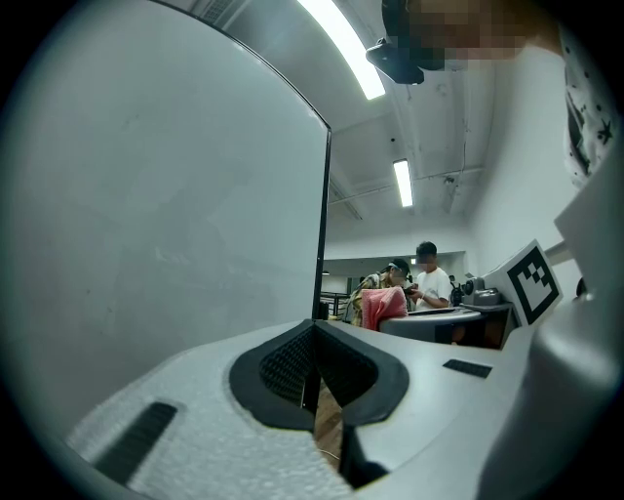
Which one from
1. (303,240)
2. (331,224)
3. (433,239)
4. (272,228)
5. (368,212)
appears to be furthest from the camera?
(331,224)

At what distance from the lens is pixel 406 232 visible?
3.457m

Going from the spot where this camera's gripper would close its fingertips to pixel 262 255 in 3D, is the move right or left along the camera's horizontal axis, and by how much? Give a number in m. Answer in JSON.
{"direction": "left", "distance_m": 0.081}

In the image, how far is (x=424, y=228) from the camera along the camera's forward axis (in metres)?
3.201

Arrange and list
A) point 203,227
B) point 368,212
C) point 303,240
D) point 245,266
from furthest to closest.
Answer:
point 368,212 → point 303,240 → point 245,266 → point 203,227

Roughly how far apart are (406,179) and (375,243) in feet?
7.228

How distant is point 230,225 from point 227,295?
0.091 metres

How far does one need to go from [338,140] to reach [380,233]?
2668 millimetres

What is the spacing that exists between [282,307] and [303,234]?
0.139 metres

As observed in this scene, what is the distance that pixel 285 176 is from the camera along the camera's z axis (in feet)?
0.864

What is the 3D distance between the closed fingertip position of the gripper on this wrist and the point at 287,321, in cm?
14.9

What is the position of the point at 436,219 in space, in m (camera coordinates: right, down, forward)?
(3.141, -0.726, 3.048)

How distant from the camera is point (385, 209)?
12.138 ft

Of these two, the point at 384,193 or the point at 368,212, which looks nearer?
the point at 384,193

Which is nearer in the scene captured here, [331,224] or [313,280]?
[313,280]

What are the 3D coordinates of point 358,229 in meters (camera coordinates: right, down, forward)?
(1.373, -0.562, 4.242)

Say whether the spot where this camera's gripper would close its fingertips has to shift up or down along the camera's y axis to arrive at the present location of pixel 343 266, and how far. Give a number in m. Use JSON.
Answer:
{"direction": "down", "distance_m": 0.548}

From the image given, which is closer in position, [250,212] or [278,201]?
[250,212]

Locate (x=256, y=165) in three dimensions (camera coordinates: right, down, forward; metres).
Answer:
(-0.090, -0.135, 0.215)

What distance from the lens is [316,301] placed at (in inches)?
11.42

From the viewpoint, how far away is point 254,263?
202 millimetres

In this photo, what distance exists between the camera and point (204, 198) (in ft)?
0.499

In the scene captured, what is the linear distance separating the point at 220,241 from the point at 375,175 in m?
3.284

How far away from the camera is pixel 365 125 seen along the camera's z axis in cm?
175.5

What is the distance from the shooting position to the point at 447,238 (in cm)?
282.3

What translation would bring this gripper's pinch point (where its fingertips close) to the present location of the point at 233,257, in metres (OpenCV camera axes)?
(-0.110, -0.041, 0.068)

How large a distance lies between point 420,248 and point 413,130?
5.672ft
